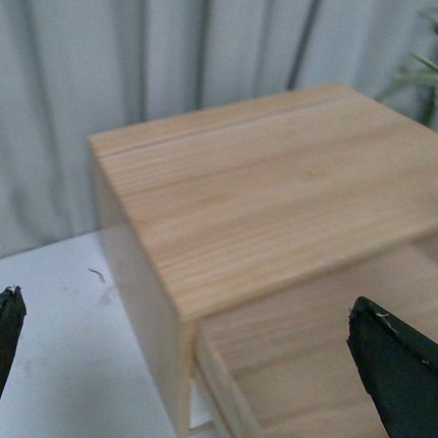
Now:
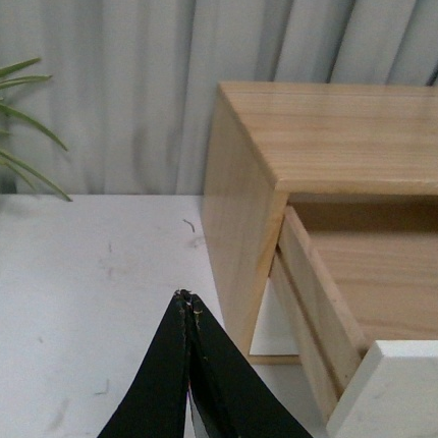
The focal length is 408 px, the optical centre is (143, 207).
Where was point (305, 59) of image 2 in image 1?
[171, 84]
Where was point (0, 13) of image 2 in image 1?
out of view
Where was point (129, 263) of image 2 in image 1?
[45, 347]
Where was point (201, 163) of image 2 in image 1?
[91, 204]
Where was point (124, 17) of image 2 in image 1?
out of view
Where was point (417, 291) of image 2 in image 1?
[328, 354]
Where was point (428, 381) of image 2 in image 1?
out of view
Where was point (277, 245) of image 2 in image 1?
[194, 358]
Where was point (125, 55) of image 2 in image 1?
out of view
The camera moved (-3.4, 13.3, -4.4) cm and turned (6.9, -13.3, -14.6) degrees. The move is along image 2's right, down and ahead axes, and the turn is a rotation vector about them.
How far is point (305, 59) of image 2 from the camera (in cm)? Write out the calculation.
Match in image 1: (171, 84)
Lens distortion: small
With the camera's turn undone = (171, 84) rotated by (-6.9, 13.3, 14.6) degrees = (292, 154)
Shift in y = 154 - 59 = 95 px
Pixels from centre = 154 - 207 = -53 px
Depth = (focal length * move down - pixels from centre * move ahead) / shift = (408 * 13.3 - (-53) * (-4.4)) / 95 = (5426.4 - 233.2) / 95 = 5193.2 / 95 = 54.7 cm
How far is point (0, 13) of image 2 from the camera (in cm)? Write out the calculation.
Match in image 1: out of view, so can't triangulate
Depth by eye ≈ 50.4 cm
